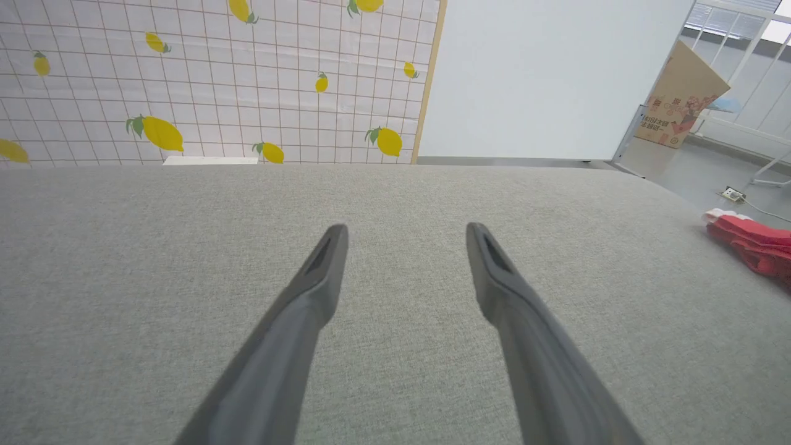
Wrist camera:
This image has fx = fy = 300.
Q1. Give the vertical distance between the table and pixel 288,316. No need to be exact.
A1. around 0.11 meters

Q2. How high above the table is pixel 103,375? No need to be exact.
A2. around 0.00 meters

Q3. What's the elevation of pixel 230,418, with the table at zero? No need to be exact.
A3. around 0.11 meters

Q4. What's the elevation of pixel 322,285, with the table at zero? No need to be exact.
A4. around 0.10 meters

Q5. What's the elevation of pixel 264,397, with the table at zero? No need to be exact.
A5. around 0.11 meters

